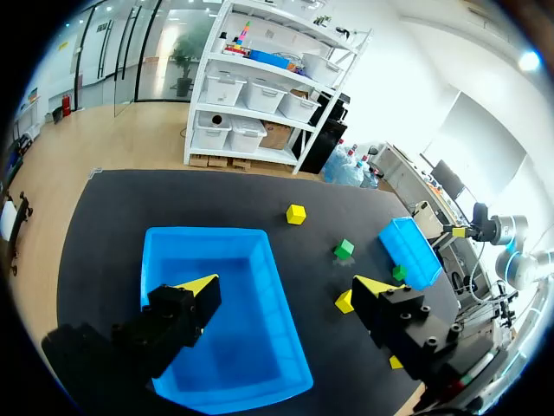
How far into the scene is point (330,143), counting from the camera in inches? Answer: About 69.7 inches
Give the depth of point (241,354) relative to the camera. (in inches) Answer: About 7.4 inches
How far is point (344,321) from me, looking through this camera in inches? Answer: About 11.0 inches
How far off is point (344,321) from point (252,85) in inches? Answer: About 57.9 inches
